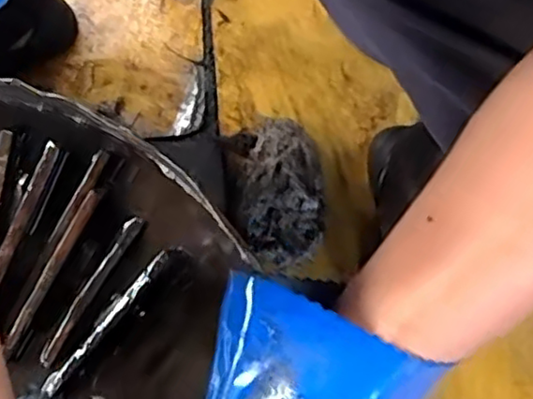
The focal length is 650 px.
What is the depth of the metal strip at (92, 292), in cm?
46.7
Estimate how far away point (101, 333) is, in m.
0.449
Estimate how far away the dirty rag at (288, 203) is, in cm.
82.7
